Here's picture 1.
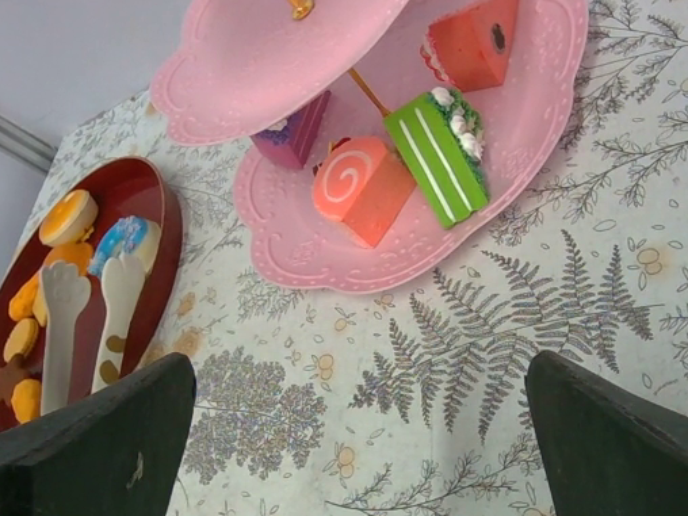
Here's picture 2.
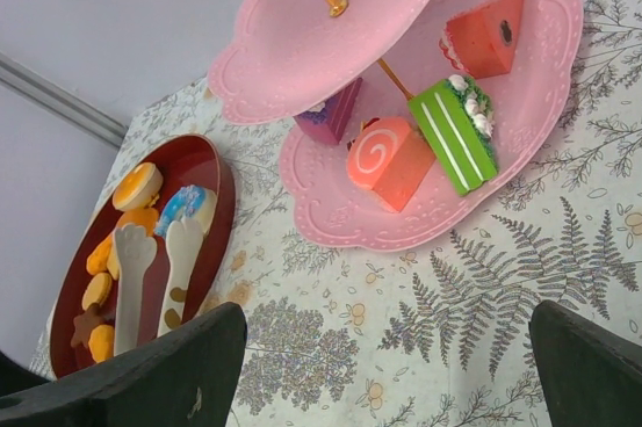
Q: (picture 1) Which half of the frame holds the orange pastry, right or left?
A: left
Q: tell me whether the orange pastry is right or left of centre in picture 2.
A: left
